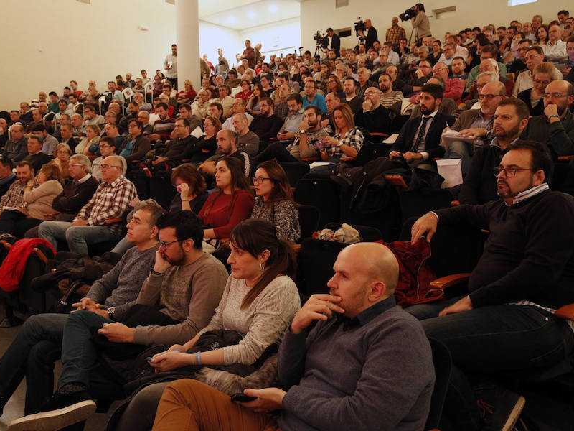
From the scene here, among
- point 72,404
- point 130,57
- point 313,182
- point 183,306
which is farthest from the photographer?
point 130,57

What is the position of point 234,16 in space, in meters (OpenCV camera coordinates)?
(-2.17, -8.17, 18.65)

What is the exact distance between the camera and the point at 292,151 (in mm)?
4742

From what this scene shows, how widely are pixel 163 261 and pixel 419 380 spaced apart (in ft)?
4.54

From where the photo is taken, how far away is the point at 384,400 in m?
1.10

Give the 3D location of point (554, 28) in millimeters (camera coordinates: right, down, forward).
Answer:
(4554, -3184, 7689)

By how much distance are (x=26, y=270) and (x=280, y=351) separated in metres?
2.58

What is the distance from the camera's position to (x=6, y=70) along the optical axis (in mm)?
12867

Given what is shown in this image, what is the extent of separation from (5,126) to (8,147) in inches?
89.5

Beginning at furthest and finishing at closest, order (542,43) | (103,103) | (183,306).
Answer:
(103,103) > (542,43) > (183,306)

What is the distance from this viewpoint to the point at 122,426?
1.45 meters

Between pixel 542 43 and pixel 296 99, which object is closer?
pixel 296 99

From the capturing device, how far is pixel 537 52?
4909 millimetres

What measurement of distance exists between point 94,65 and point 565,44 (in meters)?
13.3

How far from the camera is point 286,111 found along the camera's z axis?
255 inches

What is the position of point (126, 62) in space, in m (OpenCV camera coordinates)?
(-5.57, -5.33, 15.76)

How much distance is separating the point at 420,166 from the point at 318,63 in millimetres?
7989

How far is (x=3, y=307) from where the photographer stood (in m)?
3.68

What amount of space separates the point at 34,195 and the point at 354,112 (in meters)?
3.56

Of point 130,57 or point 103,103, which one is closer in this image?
point 103,103

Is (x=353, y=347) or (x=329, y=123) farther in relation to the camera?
(x=329, y=123)

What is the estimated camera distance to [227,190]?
331cm

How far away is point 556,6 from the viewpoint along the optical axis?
1039 cm
